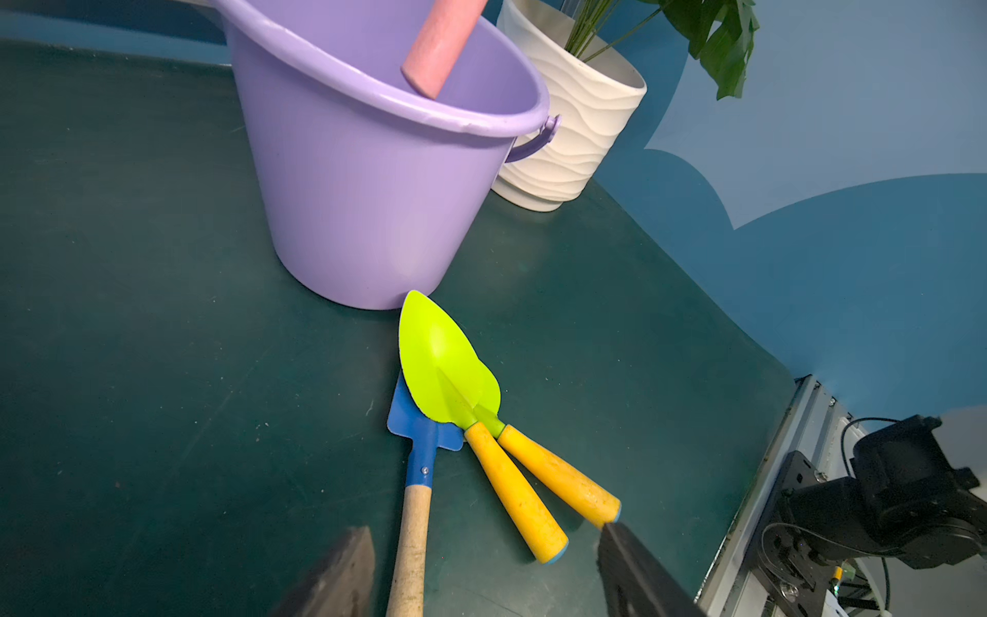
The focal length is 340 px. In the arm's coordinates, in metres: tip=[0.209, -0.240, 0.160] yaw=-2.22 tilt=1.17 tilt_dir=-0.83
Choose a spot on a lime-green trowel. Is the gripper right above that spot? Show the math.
Lime-green trowel: pixel (454, 386)
Going straight down, the gripper lands at: (394, 571)
Error right in the image ≈ 0.027 m
Error up in the image ≈ 0.113 m
Image right, in the arm's axes = (cos(yaw), sin(yaw)) = (cos(-2.22), sin(-2.22)) = (-0.605, -0.797)
Image up, in the arm's axes = (-sin(yaw), cos(yaw)) = (0.797, -0.605)
Move = error right × image right + error up × image up = 0.027 × (-0.605, -0.797) + 0.113 × (0.797, -0.605) = (0.074, -0.090) m
Goal = tip + move = (0.209, -0.240) + (0.074, -0.090) = (0.283, -0.330) m
Length of the move = √(0.074² + (-0.090)²) = 0.117 m
Lined up (within 0.02 m)? 0.117 ≥ 0.02, so no
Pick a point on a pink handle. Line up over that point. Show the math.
Pink handle: pixel (433, 65)
Going straight down, the gripper lands at: (394, 571)
Error right in the image ≈ -0.043 m (measured parallel to the ground, though from here the point appears right of the landing spot)
Error up in the image ≈ 0.204 m
Image right, in the arm's axes = (cos(yaw), sin(yaw)) = (cos(-2.22), sin(-2.22)) = (-0.605, -0.797)
Image up, in the arm's axes = (-sin(yaw), cos(yaw)) = (0.797, -0.605)
Move = error right × image right + error up × image up = -0.043 × (-0.605, -0.797) + 0.204 × (0.797, -0.605) = (0.189, -0.089) m
Goal = tip + move = (0.209, -0.240) + (0.189, -0.089) = (0.398, -0.329) m
Length of the move = √(0.189² + (-0.089)²) = 0.209 m
Already lined up (within 0.02 m)? 0.209 ≥ 0.02, so no
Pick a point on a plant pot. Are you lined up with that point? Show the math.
Plant pot: pixel (598, 93)
Going straight down, the gripper lands at: (394, 571)
Error right in the image ≈ 0.126 m
Error up in the image ≈ 0.398 m
Image right, in the arm's axes = (cos(yaw), sin(yaw)) = (cos(-2.22), sin(-2.22)) = (-0.605, -0.797)
Image up, in the arm's axes = (-sin(yaw), cos(yaw)) = (0.797, -0.605)
Move = error right × image right + error up × image up = 0.126 × (-0.605, -0.797) + 0.398 × (0.797, -0.605) = (0.241, -0.341) m
Goal = tip + move = (0.209, -0.240) + (0.241, -0.341) = (0.450, -0.581) m
Length of the move = √(0.241² + (-0.341)²) = 0.418 m
Lined up (within 0.02 m)? 0.418 ≥ 0.02, so no
